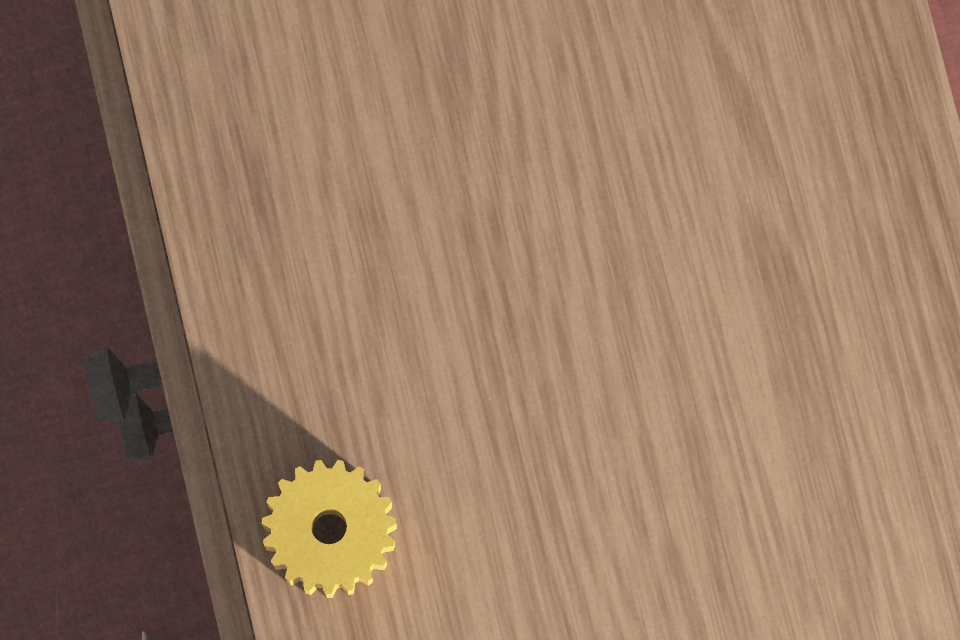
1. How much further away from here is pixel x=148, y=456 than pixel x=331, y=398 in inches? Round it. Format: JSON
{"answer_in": 8}
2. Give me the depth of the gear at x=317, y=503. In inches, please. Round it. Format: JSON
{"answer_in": 45}
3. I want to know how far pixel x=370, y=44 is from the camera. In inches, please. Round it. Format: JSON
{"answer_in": 47}
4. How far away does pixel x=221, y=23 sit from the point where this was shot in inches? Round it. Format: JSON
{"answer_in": 47}
